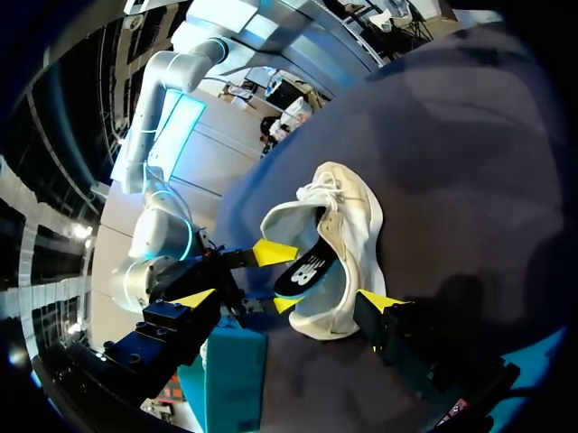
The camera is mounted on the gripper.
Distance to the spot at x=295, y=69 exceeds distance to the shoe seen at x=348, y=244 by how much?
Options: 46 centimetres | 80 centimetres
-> 46 centimetres
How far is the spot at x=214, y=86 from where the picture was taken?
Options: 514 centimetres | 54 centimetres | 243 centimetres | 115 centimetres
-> 243 centimetres
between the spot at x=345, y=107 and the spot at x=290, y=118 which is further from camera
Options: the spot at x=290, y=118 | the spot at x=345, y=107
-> the spot at x=290, y=118
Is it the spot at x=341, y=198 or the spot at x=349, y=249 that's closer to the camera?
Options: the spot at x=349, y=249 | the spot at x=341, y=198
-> the spot at x=349, y=249
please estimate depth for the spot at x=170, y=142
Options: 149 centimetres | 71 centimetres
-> 149 centimetres
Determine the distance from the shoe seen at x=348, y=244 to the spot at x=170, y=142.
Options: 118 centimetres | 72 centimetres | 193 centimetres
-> 193 centimetres
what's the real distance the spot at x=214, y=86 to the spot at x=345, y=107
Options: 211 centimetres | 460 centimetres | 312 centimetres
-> 312 centimetres
